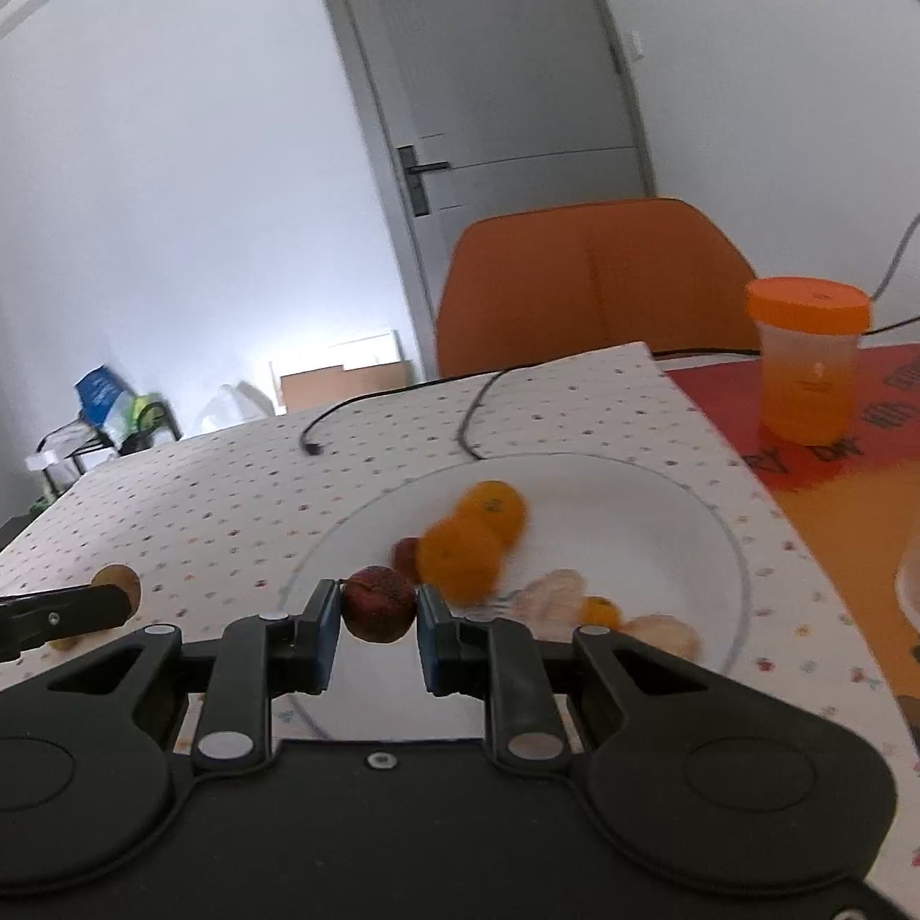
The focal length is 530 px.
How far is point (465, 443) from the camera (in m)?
0.40
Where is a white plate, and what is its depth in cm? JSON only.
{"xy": [648, 548], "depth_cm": 23.1}
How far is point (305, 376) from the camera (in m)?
1.77
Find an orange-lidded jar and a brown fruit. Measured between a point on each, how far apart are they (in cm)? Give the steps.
Orange-lidded jar: pixel (809, 320), depth ~ 24.4 cm
Brown fruit: pixel (376, 595), depth ~ 12.7 cm
Offset across the image ~ 29.9 cm
Depth offset = 24.4 - 12.7 = 11.7 cm
Total distance = sqrt(offset across the image**2 + depth offset**2) = sqrt(29.9**2 + 11.7**2) = 32.1 cm
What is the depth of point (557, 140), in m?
1.33
